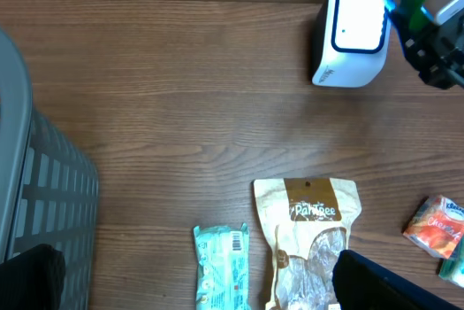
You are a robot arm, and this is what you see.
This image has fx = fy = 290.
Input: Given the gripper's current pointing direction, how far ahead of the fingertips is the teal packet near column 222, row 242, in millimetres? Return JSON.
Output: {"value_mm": 235}
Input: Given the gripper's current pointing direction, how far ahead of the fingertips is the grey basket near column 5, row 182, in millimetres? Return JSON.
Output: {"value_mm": 42}
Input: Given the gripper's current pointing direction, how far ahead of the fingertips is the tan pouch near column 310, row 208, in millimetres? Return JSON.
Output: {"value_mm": 251}
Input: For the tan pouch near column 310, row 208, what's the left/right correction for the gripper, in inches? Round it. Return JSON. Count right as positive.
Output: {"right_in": 6}
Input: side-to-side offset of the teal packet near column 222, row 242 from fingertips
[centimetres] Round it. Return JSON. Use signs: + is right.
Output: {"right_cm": 4}
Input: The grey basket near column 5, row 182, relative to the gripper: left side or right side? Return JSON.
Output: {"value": "left"}
